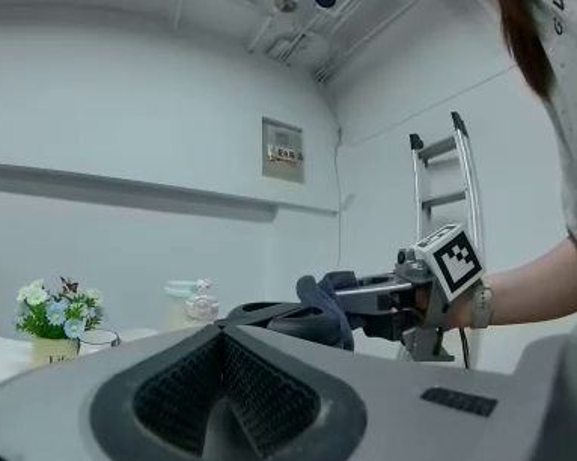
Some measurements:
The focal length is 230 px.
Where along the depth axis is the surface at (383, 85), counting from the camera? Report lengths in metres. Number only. 2.03
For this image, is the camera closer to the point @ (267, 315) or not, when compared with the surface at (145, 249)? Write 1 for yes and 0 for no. 1
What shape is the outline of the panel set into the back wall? Rectangular
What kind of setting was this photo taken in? It was taken indoors, in a room with plain pale walls and exposed pipes near the ceiling.
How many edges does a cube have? Twelve
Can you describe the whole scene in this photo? A person wearing a watch holds a gripper device with a black-and-white marker on it, and the gripper has hold of a dark cloth. Flowers in a pot, a pale lidded container and a small white figurine stand on the left, and a ladder leans against the wall on the right. Dark gripper jaws fill the bottom of the view.
